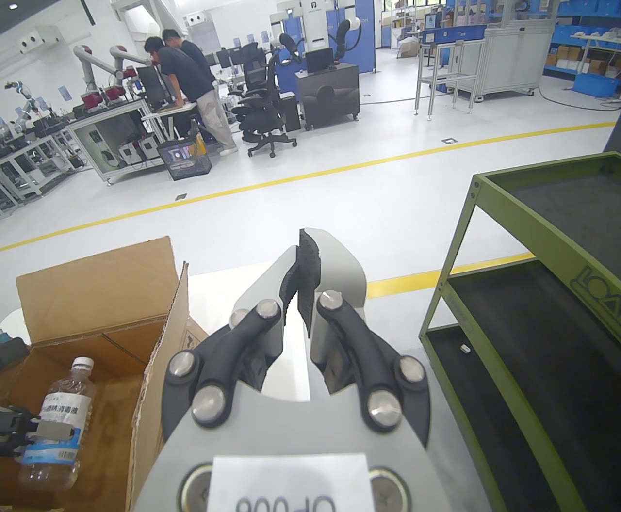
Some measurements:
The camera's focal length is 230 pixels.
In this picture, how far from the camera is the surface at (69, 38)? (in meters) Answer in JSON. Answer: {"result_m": 3.8}
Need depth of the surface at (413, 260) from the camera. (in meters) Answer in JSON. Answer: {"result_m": 1.3}
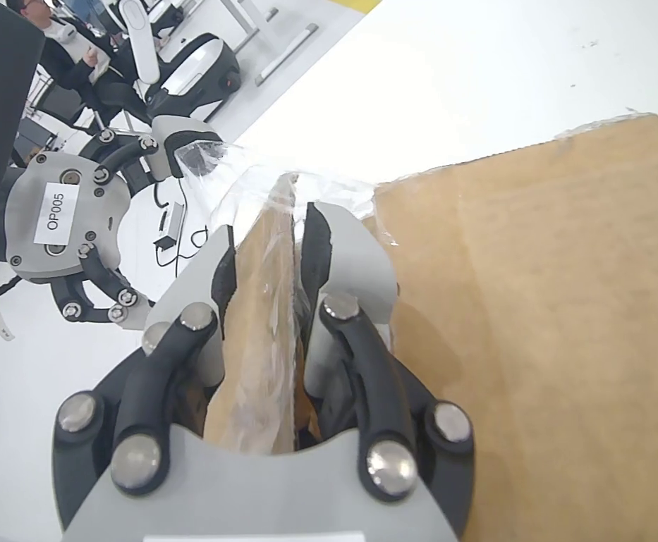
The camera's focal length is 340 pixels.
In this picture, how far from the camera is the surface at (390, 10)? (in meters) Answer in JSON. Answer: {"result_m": 0.5}
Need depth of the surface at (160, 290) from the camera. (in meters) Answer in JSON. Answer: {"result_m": 1.6}
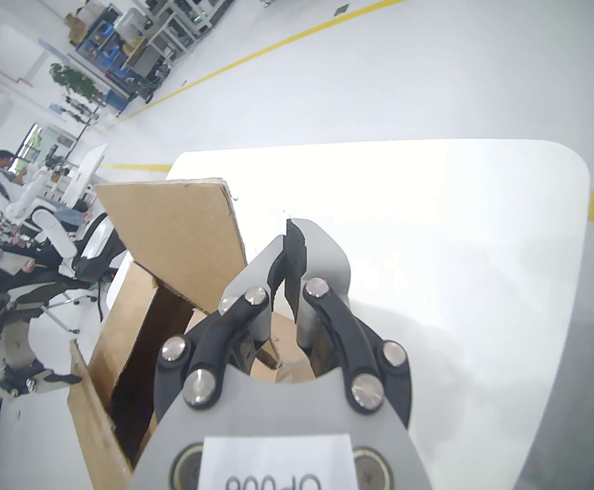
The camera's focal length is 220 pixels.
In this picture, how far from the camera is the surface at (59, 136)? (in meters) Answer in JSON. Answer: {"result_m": 4.8}
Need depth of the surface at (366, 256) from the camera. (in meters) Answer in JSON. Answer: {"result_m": 0.3}
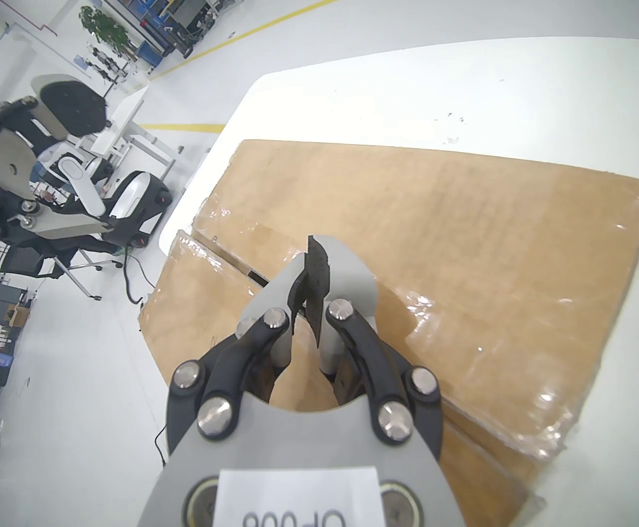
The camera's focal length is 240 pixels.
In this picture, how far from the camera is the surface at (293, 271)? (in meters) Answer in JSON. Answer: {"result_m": 0.1}
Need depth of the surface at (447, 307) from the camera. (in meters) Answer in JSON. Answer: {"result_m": 0.1}
